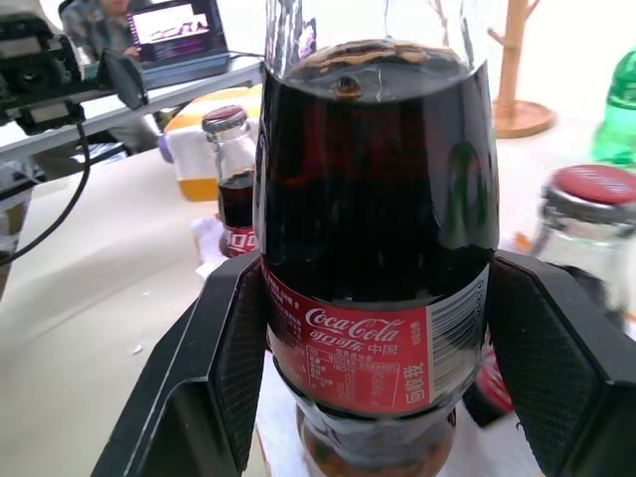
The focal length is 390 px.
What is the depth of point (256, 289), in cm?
8.4
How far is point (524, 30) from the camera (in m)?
0.52
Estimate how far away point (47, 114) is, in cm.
23.8
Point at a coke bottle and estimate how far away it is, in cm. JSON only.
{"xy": [376, 194], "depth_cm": 6.3}
